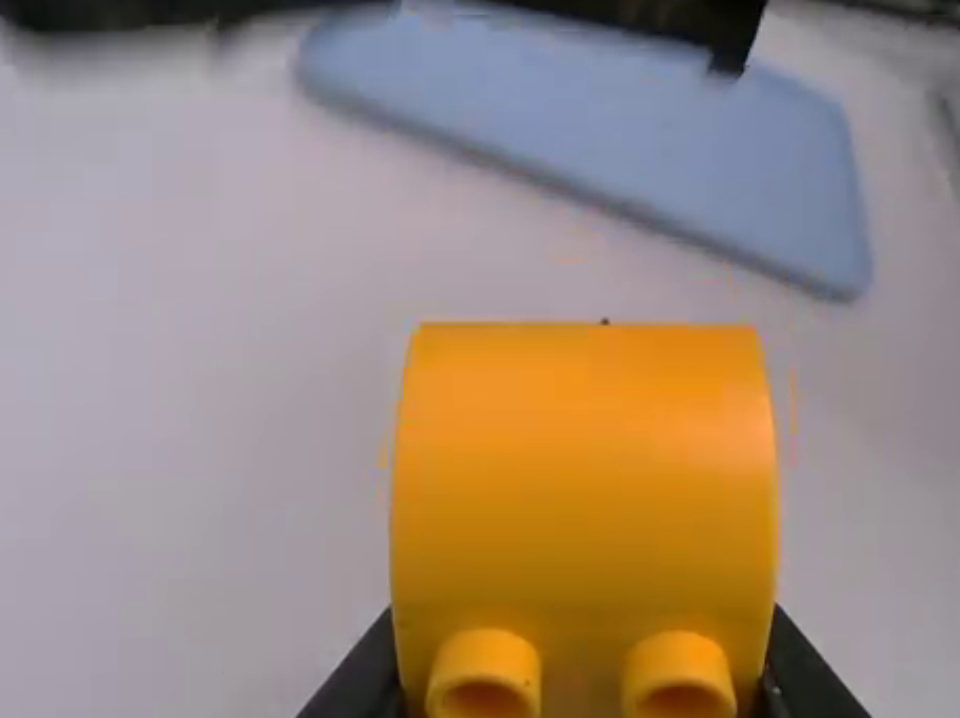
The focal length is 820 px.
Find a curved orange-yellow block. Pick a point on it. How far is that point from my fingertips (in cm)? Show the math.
Where the fingertips would meet: at (576, 639), depth: about 9.5 cm
Curved orange-yellow block: at (587, 458), depth: about 7.0 cm
Forward = object depth - fingertip depth = 7.0 - 9.5 = -2.5 cm
Right of the fingertips: about 0.1 cm
Down from the fingertips: about -2.4 cm
Straight-line distance = sqrt(forward^2 + right^2 + down^2) = sqrt((-2.5)^2 + 0.1^2 + (-2.4)^2) = 3.5 cm
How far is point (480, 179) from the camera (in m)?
0.465
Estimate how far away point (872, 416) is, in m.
0.439
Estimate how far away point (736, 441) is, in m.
0.072
